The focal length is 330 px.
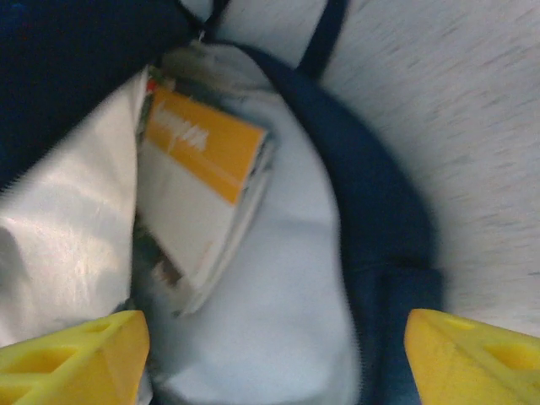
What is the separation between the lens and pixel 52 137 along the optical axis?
7.78 inches

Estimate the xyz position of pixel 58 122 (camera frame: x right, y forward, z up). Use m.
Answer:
(-0.129, 0.199, 0.051)

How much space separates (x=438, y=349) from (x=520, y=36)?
0.569ft

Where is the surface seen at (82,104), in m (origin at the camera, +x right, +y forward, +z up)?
(-0.120, 0.208, 0.065)

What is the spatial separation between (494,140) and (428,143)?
0.111 ft

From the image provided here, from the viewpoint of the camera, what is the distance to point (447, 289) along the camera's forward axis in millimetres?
188

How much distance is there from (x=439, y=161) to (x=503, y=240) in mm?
54

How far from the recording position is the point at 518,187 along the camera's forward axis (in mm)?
166

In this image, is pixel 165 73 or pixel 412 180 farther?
pixel 165 73

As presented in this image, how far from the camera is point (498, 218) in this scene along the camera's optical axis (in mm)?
172

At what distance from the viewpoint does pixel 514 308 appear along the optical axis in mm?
166

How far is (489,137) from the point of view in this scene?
175 millimetres

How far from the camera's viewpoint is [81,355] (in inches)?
2.64

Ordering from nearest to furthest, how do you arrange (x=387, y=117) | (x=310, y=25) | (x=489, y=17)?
(x=489, y=17) < (x=387, y=117) < (x=310, y=25)

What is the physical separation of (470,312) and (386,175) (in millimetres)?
89

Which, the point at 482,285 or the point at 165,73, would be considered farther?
the point at 165,73

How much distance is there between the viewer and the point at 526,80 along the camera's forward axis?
0.164m

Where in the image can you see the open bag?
(380, 211)
